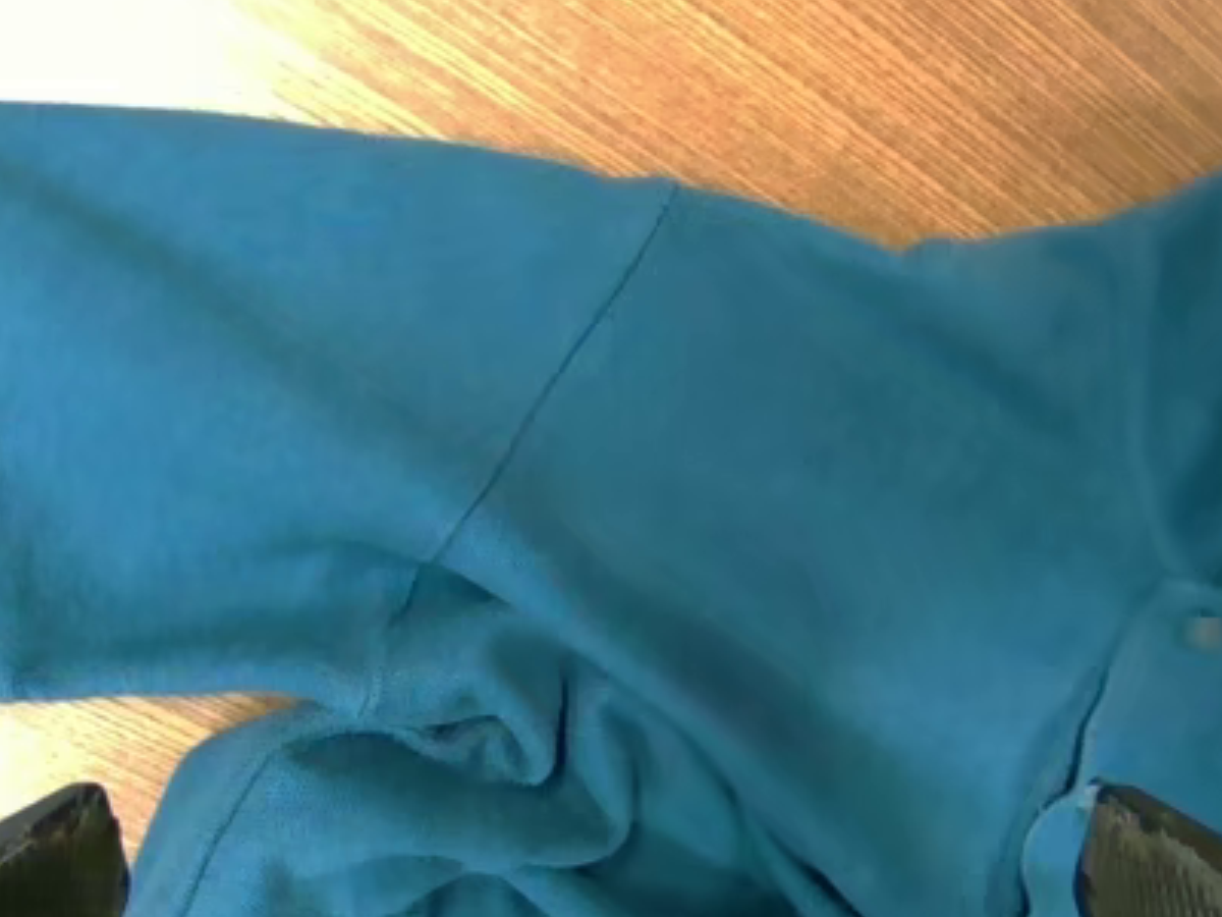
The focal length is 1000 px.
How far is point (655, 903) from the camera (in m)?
0.26
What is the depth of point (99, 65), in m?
0.23
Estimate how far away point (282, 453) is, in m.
0.24
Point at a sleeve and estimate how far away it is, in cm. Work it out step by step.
Pixel: (197, 331)
Edge pixels: (211, 690), (230, 122)
Span in the image = sqrt((230 - 211)^2 + (690 - 122)^2) = 568 px
Actual span ≈ 13.7 cm
Distance = focal length * actual span / span in the image = 1000 * 13.7 / 568 = 24.1 cm
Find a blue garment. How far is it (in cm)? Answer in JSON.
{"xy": [753, 539], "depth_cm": 27.0}
